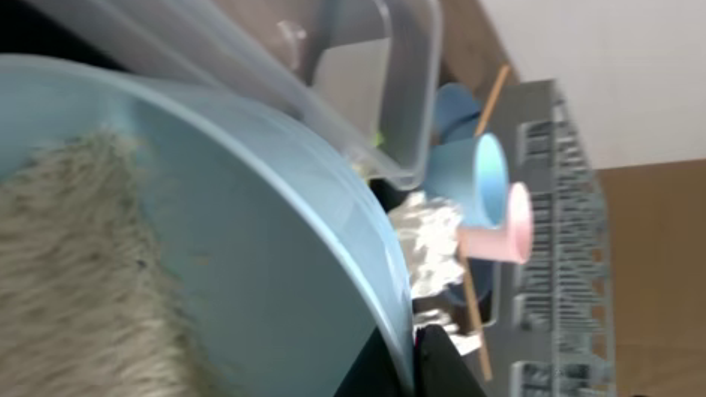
the point at (326, 366) distance to camera ... 123 millimeters.
distance between the point at (595, 162) and the point at (57, 300) ... 1173 millimeters.
the point at (18, 318) distance to camera ... 116 millimeters.
further back: the point at (595, 162) or the point at (475, 62) ... The point at (595, 162).
the point at (57, 300) range from camera ... 118 millimeters.
the point at (60, 185) vs the point at (705, 223) closest ... The point at (60, 185).
distance between the point at (475, 62) and the point at (18, 318) ... 622 millimeters.
